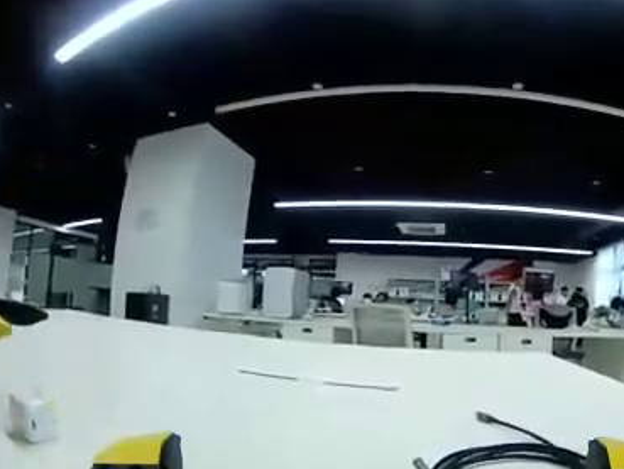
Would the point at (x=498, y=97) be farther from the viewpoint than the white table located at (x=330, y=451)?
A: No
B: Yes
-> B: Yes
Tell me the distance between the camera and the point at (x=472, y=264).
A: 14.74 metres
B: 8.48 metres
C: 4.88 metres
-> C: 4.88 metres
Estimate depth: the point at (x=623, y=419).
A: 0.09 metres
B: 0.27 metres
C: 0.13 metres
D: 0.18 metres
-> B: 0.27 metres
